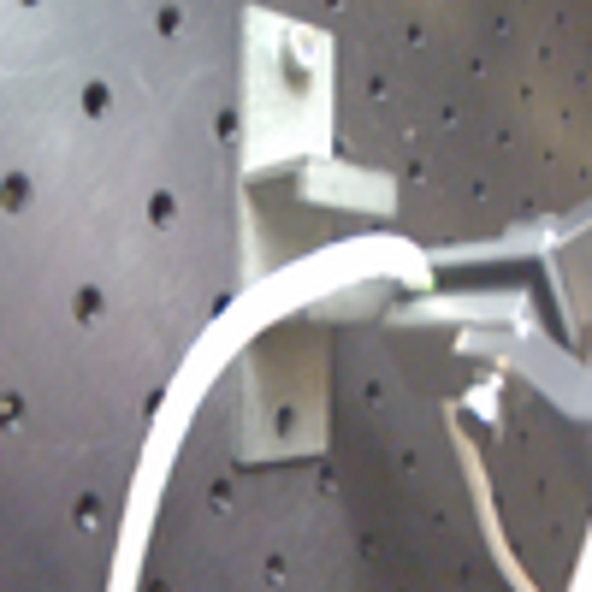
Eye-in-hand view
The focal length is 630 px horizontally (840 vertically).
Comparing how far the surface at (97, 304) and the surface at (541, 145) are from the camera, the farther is the surface at (541, 145).
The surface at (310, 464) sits 0.167 metres from the camera.
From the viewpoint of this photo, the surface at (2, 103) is 0.117 metres away.
